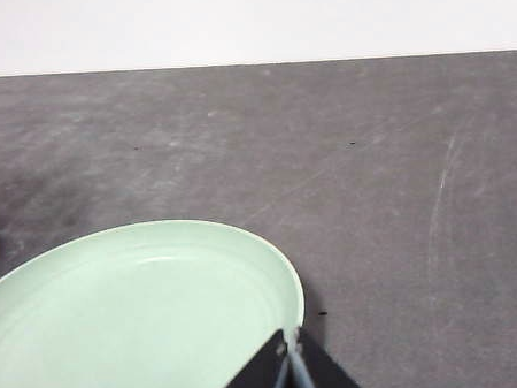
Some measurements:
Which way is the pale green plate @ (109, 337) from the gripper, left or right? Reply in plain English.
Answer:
I'm going with left.
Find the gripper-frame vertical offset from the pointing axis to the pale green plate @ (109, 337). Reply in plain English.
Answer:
It's 3.5 in down in the gripper's frame.
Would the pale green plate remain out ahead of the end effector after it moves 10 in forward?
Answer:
no
